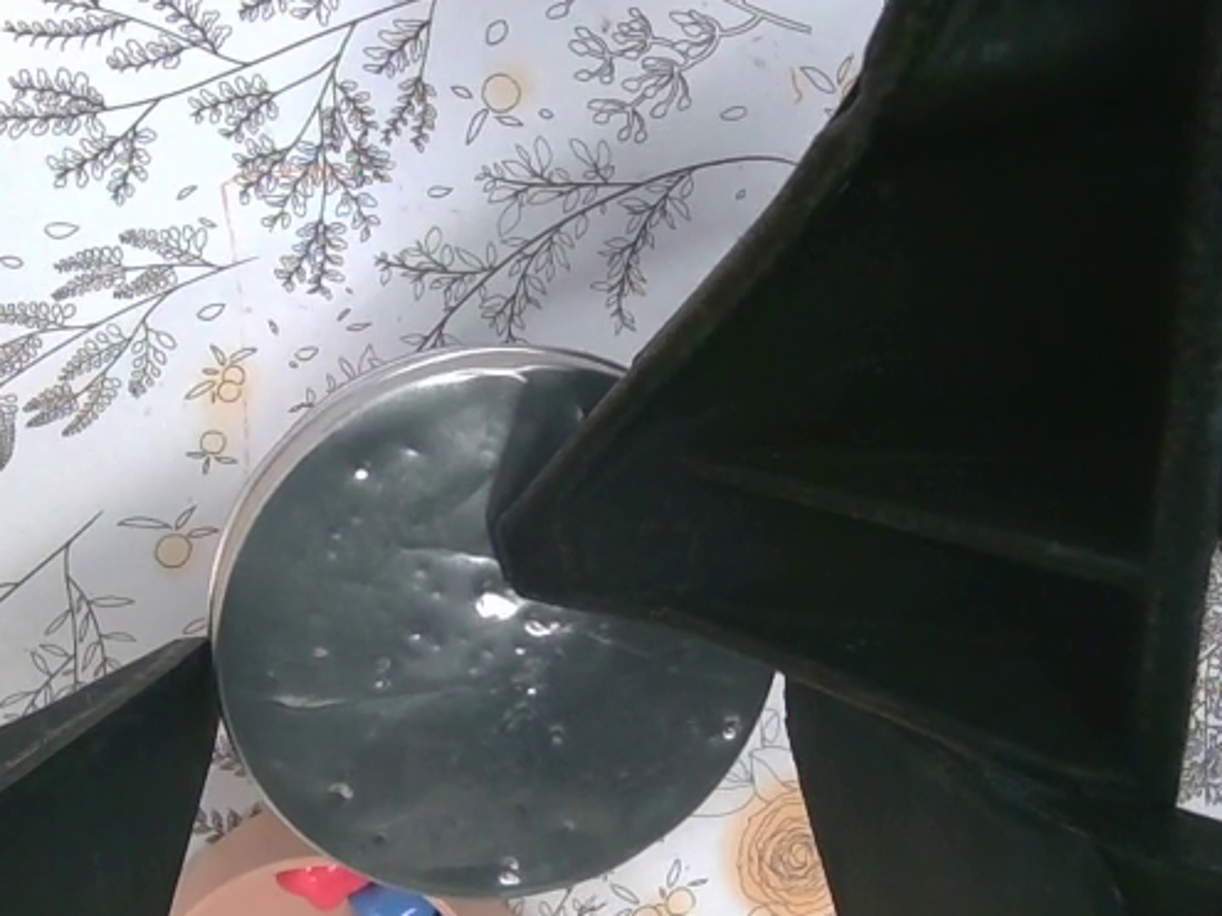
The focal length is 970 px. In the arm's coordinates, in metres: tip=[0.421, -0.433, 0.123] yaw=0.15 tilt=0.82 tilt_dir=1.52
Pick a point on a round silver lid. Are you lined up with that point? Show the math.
Round silver lid: at (460, 736)
Spot straight below the gripper: (500, 666)
Error right in the image ≈ -0.008 m
Error up in the image ≈ -0.008 m
Image right, in the arm's axes = (cos(yaw), sin(yaw)) = (cos(0.15), sin(0.15)) = (0.989, 0.149)
Image up, in the arm's axes = (-sin(yaw), cos(yaw)) = (-0.149, 0.989)
Move = error right * image right + error up * image up = -0.008 * (0.989, 0.149) + (-0.008) * (-0.149, 0.989) = (-0.007, -0.009) m
Goal = tip + move = (0.421, -0.433) + (-0.007, -0.009) = (0.414, -0.442) m
Distance to move = sqrt((-0.007)^2 + (-0.009)^2) = 0.011 m
Lined up (within 0.02 m)? 0.011 < 0.02, so yes
